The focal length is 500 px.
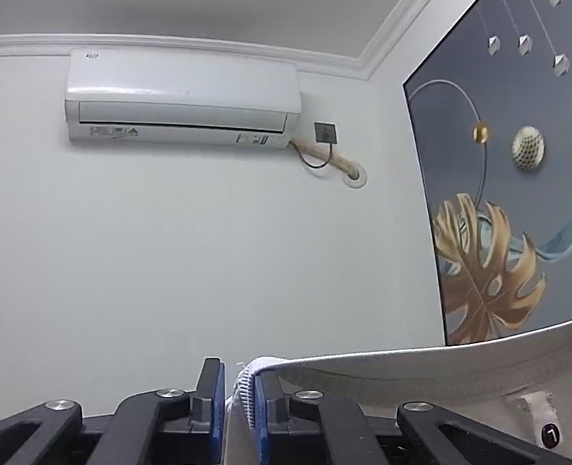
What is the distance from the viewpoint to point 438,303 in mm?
1606

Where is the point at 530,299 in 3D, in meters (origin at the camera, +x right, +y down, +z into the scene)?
(0.627, 0.164, 1.172)

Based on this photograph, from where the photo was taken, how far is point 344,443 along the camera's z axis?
83 mm

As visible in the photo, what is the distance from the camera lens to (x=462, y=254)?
1465 mm

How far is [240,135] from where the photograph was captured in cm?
188.1

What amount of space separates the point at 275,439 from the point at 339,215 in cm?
185.3

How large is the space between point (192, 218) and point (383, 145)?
0.846 meters

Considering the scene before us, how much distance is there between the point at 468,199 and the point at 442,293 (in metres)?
0.311

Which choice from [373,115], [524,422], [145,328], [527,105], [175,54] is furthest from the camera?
[373,115]

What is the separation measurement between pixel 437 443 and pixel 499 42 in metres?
1.539

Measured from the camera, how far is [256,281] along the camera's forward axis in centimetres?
177.0

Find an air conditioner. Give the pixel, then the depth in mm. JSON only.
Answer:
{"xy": [182, 101], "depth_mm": 1706}

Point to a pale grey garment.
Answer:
(468,375)

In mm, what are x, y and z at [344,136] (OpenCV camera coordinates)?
(243, -397, 2054)

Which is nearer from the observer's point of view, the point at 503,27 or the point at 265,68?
the point at 503,27

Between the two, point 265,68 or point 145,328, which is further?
point 265,68

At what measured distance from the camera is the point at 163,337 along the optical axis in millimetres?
1629

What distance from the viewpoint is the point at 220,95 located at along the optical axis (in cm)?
176.1

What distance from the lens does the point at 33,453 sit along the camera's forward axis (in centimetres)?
7.0
